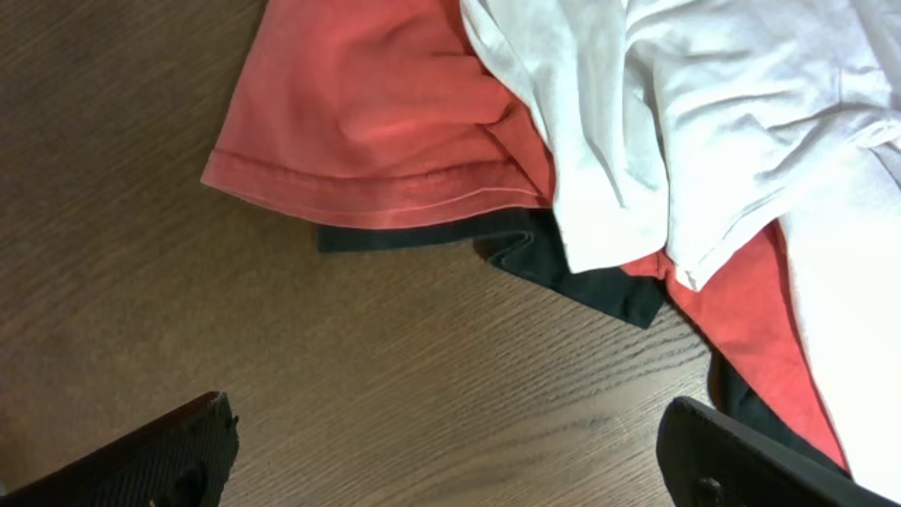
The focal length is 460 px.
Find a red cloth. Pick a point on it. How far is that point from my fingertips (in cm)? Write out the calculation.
Where the fingertips would meet: pixel (445, 419), depth ≈ 9.5 cm
Red cloth: pixel (380, 138), depth ≈ 19.6 cm
Forward = object depth - fingertip depth = 19.6 - 9.5 = 10.1 cm
Right of the fingertips ≈ -2.8 cm
Down from the fingertips ≈ -8.3 cm
Distance = √(forward² + right² + down²) = √(10.1² + (-2.8)² + (-8.3)²) = 13.4 cm
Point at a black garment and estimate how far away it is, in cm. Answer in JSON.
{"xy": [521, 247], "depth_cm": 19.5}
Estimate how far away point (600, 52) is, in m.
0.175
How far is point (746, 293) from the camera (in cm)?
19.5
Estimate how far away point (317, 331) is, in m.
0.208
